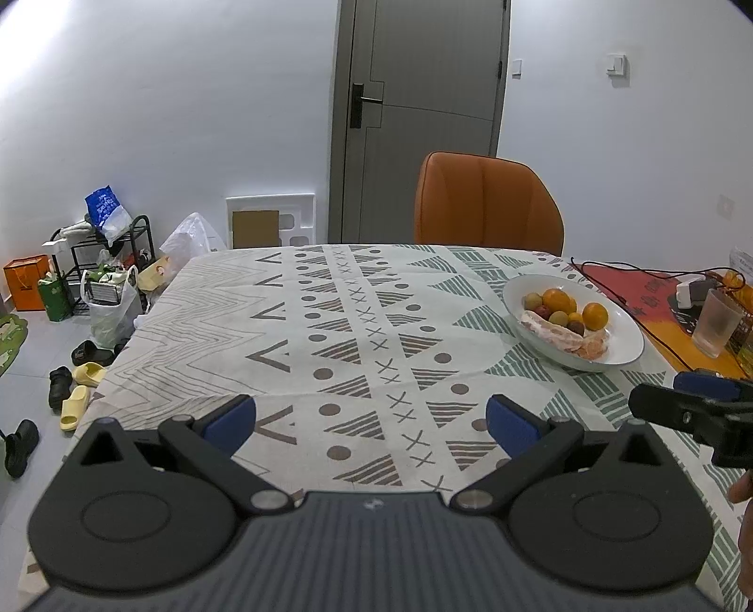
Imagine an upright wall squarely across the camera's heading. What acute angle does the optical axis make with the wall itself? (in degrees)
59
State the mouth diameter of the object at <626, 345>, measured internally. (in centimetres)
19
